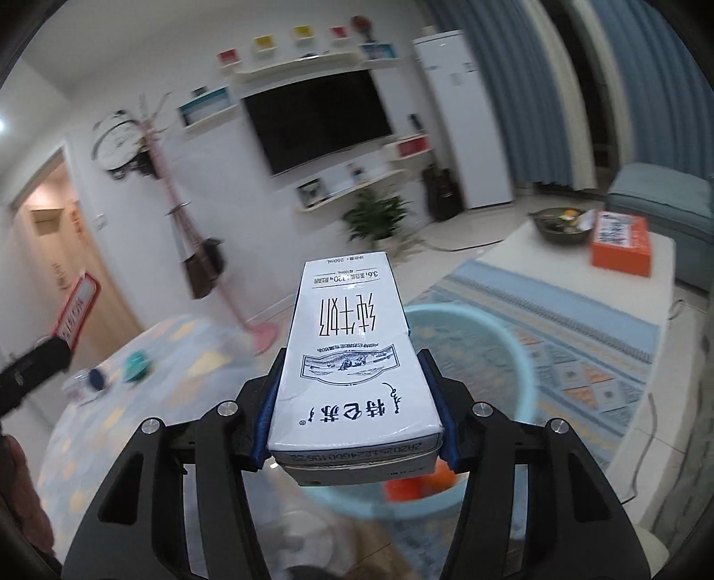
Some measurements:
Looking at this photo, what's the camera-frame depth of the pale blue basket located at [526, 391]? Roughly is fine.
About 19 centimeters.

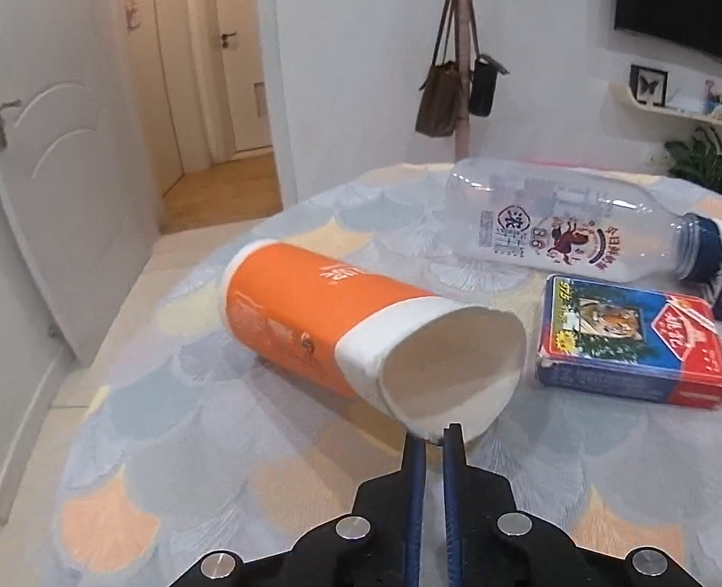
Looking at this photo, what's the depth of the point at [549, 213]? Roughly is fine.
About 21 centimeters.

